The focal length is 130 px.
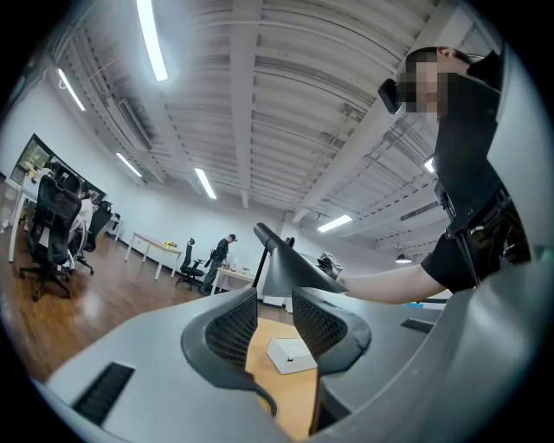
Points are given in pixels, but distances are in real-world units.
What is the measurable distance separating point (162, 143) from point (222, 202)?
2.278 metres

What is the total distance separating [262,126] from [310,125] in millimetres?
719

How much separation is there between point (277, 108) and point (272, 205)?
9.275ft

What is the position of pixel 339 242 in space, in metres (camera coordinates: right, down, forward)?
(2.161, 0.831, 4.126)

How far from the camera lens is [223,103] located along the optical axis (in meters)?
1.459

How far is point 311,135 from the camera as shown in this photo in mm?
1723

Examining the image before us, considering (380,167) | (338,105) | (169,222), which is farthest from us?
(169,222)

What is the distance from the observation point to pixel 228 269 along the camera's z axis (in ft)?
9.611

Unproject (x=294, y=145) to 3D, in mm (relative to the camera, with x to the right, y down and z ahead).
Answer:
(311, -1185, 1971)

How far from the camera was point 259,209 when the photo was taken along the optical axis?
3.995 m

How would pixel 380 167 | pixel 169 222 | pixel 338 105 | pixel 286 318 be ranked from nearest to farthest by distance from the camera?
pixel 338 105 → pixel 380 167 → pixel 286 318 → pixel 169 222

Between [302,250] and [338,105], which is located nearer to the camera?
[338,105]

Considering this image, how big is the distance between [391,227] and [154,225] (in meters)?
7.068

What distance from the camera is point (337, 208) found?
3.199 meters

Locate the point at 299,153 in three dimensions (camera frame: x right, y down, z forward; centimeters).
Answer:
(40.0, -111.1, 209.6)

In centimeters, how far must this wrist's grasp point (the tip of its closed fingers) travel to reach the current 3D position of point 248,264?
366.0

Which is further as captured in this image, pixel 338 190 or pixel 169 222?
pixel 169 222

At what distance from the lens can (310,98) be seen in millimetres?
1237

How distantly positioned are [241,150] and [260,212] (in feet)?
7.265

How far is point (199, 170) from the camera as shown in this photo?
217.8 cm

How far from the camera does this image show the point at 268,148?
2146mm

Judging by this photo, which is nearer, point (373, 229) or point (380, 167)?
point (380, 167)

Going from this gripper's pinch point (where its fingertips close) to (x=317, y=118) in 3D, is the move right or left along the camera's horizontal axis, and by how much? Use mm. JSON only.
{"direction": "right", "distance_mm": 549}

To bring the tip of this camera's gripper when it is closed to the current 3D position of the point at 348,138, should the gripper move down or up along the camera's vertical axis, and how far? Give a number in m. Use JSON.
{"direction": "up", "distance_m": 1.193}

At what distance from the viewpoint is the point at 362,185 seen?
2.272 m

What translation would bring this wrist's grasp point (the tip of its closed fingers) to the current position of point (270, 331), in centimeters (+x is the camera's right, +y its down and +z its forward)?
(-3.7, 57.9, 48.2)

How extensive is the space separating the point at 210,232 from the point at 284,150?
113.87 inches
